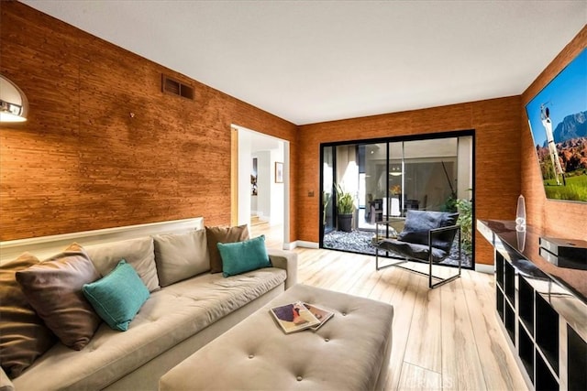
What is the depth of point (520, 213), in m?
2.584
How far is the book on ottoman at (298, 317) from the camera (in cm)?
149.6
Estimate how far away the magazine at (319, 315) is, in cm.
154.4
